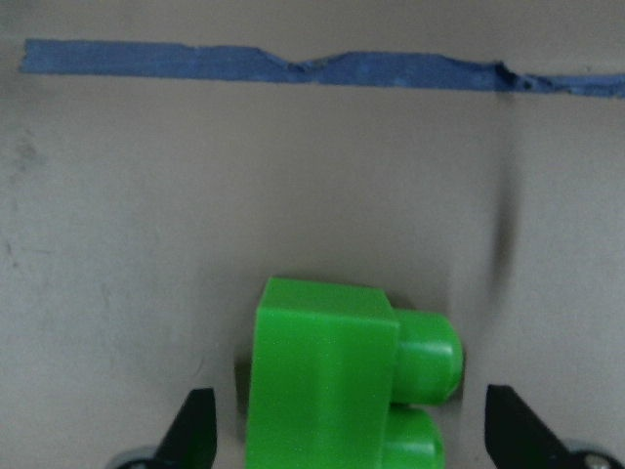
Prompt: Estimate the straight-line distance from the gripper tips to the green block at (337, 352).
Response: approx. 5.0cm

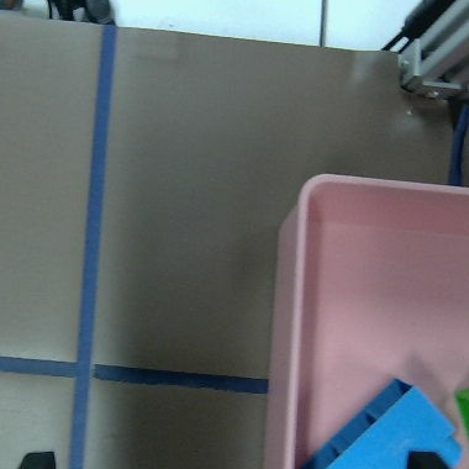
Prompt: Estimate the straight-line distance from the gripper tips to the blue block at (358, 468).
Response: approx. 22.2cm

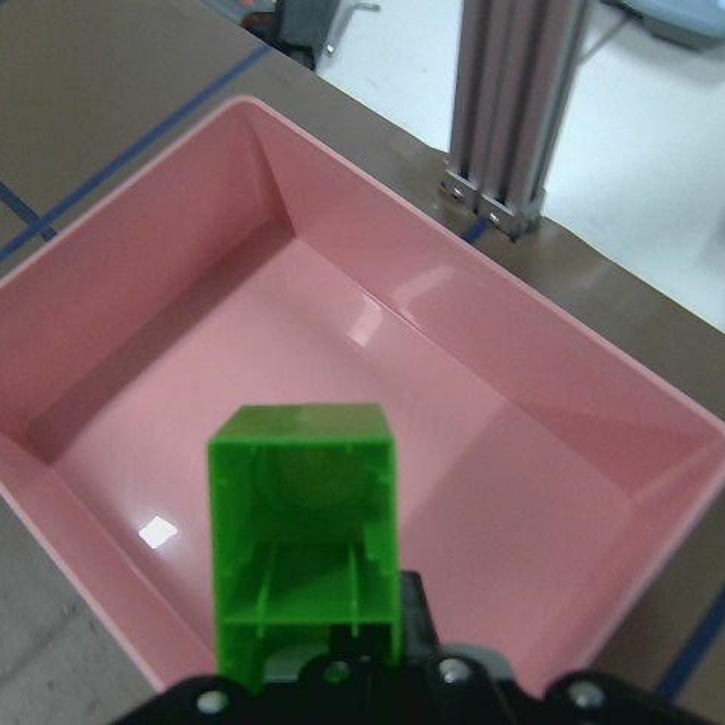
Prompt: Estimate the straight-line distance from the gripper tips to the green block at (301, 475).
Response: approx. 3.6cm

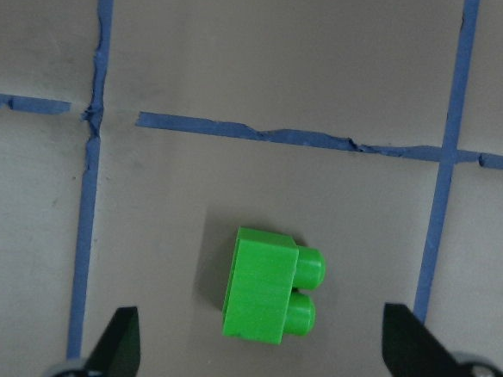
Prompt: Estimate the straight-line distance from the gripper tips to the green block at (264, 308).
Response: approx. 9.3cm

